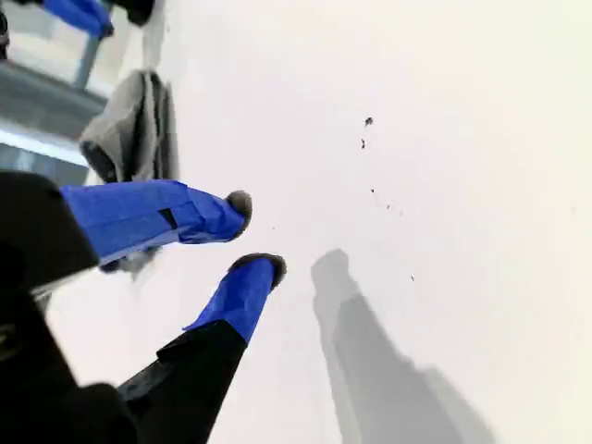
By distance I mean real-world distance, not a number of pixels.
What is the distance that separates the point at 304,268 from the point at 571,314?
0.090 meters

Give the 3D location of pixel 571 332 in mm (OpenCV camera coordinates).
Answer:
(57, 23, 88)

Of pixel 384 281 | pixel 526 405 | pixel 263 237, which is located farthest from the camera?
pixel 263 237

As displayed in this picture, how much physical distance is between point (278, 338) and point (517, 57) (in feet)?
0.406

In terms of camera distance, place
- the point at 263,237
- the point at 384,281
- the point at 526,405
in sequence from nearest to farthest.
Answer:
the point at 526,405 → the point at 384,281 → the point at 263,237

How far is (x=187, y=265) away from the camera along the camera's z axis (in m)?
0.254

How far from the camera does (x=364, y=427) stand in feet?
0.407

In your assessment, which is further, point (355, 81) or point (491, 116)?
point (355, 81)

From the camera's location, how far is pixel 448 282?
11.1cm

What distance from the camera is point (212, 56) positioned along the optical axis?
28.6 cm

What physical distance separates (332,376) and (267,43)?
17.1 centimetres

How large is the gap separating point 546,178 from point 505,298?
0.030 m

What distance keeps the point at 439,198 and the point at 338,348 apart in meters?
0.059

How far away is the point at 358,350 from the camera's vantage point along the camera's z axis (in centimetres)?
13.1

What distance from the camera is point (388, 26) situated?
152 mm

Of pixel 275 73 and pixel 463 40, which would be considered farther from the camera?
pixel 275 73

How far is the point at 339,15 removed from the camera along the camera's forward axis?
17.7 centimetres

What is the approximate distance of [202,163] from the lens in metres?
0.266

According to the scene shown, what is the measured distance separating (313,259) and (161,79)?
11.80 inches

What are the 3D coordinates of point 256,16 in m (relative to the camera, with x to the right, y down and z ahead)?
(-0.025, -0.118, 0.241)

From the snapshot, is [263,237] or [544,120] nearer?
[544,120]

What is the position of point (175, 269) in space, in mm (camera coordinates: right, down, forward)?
(-79, 31, 268)

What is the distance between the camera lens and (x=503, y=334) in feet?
0.324
